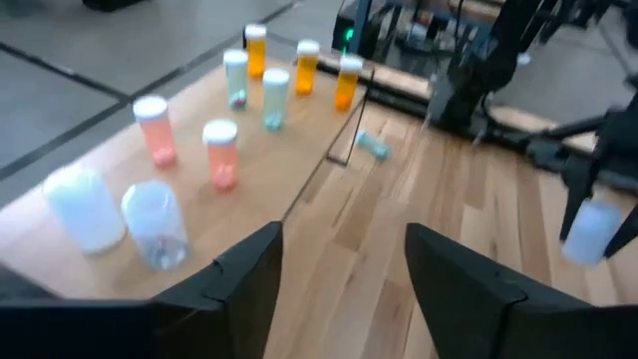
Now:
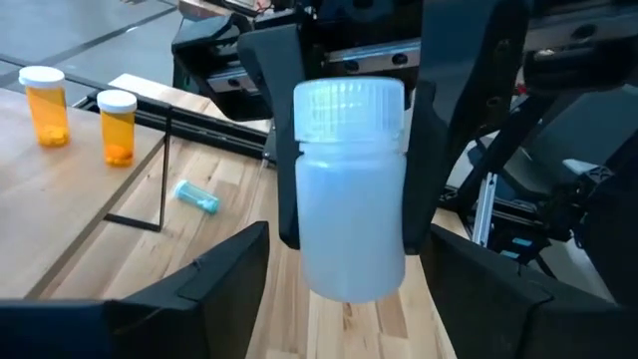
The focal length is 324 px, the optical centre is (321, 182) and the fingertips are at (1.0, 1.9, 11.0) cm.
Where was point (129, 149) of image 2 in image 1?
[350, 99]
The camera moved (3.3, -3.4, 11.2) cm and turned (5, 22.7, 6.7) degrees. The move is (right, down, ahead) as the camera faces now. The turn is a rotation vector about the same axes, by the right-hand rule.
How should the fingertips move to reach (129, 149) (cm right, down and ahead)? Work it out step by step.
Match in image 1: (350, 99)
Lens distortion: small
With the camera's turn undone = (350, 99) rotated by (-5, -22.7, -6.7) degrees = (210, 130)
Disparity in x = 210 − 129 = 81 px
Pixels from centre = 210 − 321 = -111 px
Depth = (focal length × move right − pixels from centre × move ahead) ÷ disparity = (324 × 3.3 − (-111) × 11.2) ÷ 81 = (1069.2 − (-1243.2)) ÷ 81 = 2312.4 ÷ 81 = 28.5 cm
Right of the camera ≈ -17.1 cm
Down from the camera ≈ -2.9 cm
Offset = (right, down, depth) − fingertips = (-17.1, -2.9, 28.5) − (1.0, 1.9, 11.0) = (-18.1, -4.8, 17.5) cm
Between the fingers? no
